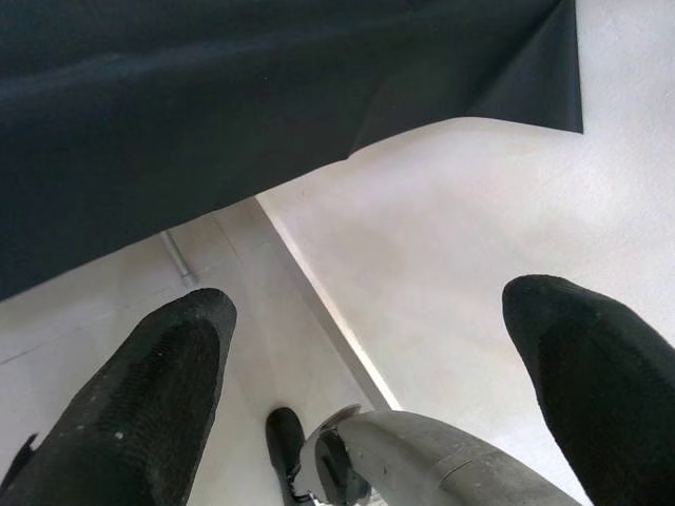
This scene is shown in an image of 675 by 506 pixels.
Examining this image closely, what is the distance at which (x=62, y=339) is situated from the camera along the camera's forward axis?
673 millimetres

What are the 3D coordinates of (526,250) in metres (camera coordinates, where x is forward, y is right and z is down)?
(0.458, 0.198, -0.003)

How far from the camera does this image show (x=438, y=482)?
0.906 ft

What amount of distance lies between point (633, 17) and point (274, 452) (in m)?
0.691

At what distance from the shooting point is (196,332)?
3.15 inches

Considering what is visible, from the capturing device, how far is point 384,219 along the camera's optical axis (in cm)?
59.4

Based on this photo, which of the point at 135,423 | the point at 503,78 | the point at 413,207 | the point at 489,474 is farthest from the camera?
the point at 413,207

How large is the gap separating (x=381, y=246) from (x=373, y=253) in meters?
0.027

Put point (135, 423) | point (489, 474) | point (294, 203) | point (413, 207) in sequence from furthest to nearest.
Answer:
1. point (294, 203)
2. point (413, 207)
3. point (489, 474)
4. point (135, 423)

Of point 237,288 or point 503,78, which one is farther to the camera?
point 237,288

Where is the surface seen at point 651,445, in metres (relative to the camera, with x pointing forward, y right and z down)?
(0.061, 0.044, 0.027)

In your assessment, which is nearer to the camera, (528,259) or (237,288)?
(528,259)

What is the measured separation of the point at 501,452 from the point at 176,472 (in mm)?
281

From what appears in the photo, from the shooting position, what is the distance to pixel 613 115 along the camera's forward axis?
0.347 metres

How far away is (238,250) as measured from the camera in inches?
32.84

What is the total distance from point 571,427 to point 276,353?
0.739 meters

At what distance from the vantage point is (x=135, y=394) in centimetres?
6.4

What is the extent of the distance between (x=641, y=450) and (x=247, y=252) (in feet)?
2.654

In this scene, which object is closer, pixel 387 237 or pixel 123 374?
pixel 123 374

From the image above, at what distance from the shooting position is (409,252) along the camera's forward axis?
0.589m

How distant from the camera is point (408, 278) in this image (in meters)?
0.617

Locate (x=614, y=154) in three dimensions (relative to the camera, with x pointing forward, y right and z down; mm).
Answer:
(360, 229, -83)

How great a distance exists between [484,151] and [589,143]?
3.82 inches
